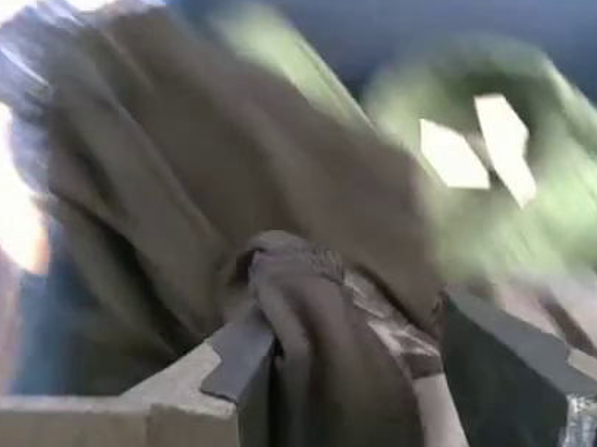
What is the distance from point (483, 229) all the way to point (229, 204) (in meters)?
0.12

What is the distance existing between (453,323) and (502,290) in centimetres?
13.2

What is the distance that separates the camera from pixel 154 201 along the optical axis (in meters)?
0.16

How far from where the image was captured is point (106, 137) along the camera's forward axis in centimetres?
16.4

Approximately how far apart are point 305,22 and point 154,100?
0.316 ft

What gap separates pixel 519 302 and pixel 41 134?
0.19 meters

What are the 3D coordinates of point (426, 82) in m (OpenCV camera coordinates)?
(0.065, -0.072, 0.240)

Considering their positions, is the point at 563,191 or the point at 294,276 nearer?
the point at 294,276

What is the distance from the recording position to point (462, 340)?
7.3cm

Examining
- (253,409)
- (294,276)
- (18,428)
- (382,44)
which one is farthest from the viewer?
(382,44)

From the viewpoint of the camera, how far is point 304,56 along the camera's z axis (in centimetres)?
22.6

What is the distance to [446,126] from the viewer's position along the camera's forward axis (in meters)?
0.23

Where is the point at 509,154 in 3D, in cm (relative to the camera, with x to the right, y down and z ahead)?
(10.2, -3.3, 22.5)

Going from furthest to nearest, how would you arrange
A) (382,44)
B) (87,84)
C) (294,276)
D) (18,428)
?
(382,44) > (87,84) > (294,276) > (18,428)

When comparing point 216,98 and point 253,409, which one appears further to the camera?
point 216,98

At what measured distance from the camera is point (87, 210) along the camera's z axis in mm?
157

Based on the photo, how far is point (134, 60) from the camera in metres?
0.18

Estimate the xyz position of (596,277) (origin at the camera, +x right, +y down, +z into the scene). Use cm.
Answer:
(13.0, 2.4, 20.2)

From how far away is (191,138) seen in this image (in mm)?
170

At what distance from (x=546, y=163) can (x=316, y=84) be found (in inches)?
4.48

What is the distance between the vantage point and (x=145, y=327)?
15.0cm

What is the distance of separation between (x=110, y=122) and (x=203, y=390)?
0.13 m

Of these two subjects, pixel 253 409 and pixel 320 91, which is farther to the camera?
pixel 320 91
